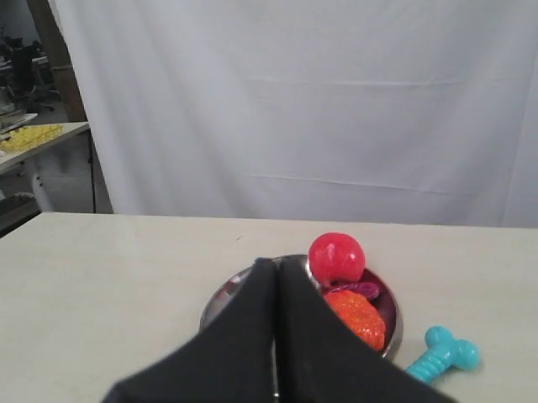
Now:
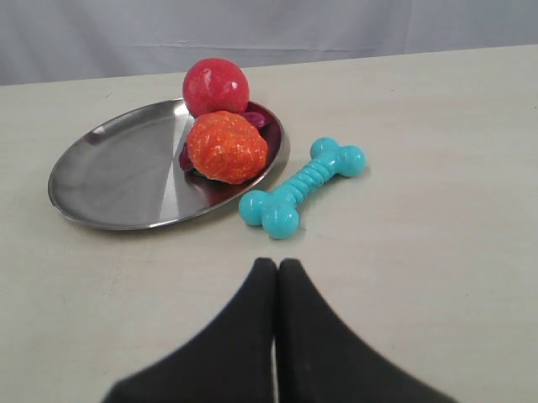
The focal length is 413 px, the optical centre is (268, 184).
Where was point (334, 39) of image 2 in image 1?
[434, 181]
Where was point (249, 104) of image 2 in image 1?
[364, 271]
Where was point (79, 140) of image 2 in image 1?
[219, 289]
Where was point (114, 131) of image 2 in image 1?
hidden
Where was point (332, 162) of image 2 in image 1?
[447, 354]
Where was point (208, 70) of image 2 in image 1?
[332, 246]
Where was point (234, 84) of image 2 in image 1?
[352, 255]
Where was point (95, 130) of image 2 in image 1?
[232, 279]
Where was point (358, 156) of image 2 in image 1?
[472, 351]
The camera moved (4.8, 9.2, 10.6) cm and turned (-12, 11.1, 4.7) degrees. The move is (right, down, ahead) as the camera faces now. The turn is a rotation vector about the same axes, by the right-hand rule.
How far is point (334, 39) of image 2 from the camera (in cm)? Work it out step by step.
In image 1: (434, 181)
Lens distortion: small
Without the rotation = (434, 181) rotated by (12, -11.1, -4.7) degrees = (345, 85)
Parallax in y = 85 − 39 = 46 px
Pixels from centre = 85 − 184 = -99 px
Depth = (focal length × move down − pixels from centre × move ahead) / parallax = (413 × 9.2 − (-99) × 10.6) / 46 = (3799.6 − (-1049.4)) / 46 = 4849 / 46 = 105.4 cm
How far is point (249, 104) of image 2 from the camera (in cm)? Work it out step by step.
In image 1: (364, 271)
Lens distortion: small
Without the rotation = (364, 271) rotated by (12, -11.1, -4.7) degrees = (284, 177)
Parallax in y = 177 − 104 = 73 px
Pixels from centre = 177 − 184 = -7 px
Depth = (focal length × move down − pixels from centre × move ahead) / parallax = (413 × 9.2 − (-7) × 10.6) / 73 = (3799.6 − (-74.2)) / 73 = 3873.8 / 73 = 53.1 cm
